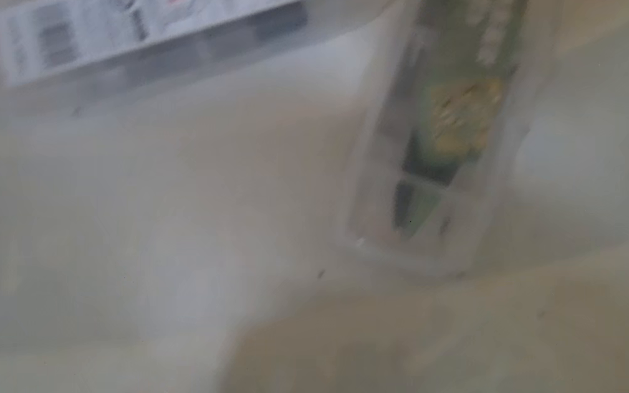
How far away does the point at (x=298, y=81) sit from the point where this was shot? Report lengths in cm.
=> about 14.5 centimetres
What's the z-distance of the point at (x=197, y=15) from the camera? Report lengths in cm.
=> about 13.9 centimetres
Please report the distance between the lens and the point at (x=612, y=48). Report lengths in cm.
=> about 15.8 centimetres
